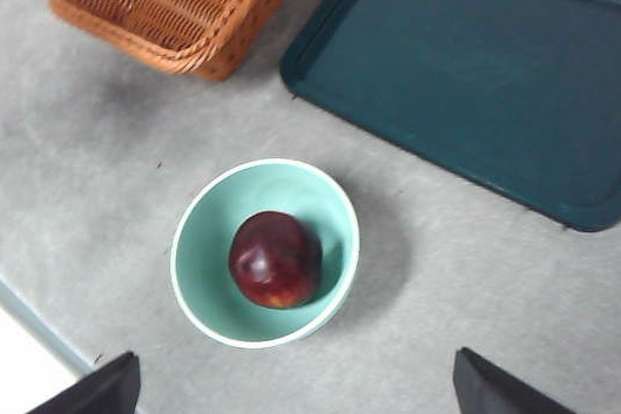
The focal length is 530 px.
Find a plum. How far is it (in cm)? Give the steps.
Location: (276, 252)
Endpoints: (275, 211), (275, 307)
Apparent size = 307 − 211 = 96 px
Actual size ≈ 6.0 cm
Distance from the camera = focal length × actual size ÷ apparent size = 530 × 6.0 ÷ 96 = 33.1 cm
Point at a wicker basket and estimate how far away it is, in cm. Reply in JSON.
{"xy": [184, 15], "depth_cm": 47.0}
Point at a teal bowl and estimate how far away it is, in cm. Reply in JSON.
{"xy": [285, 185], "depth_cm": 35.1}
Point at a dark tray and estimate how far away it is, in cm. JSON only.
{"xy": [513, 74], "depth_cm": 36.1}
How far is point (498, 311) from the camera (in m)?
0.319
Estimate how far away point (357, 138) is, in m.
0.387
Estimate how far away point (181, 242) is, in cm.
34.6
